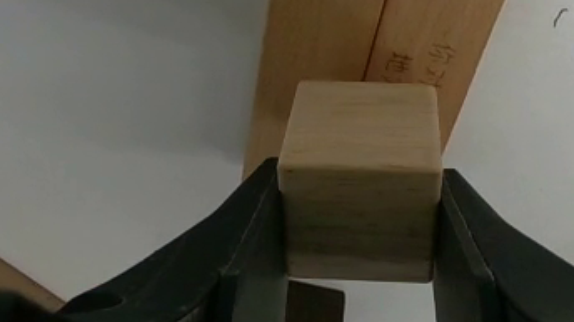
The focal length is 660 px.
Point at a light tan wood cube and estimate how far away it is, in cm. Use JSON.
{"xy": [362, 157], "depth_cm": 12.1}
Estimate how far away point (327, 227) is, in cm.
12.6
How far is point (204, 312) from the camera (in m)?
0.069
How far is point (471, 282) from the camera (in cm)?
8.6
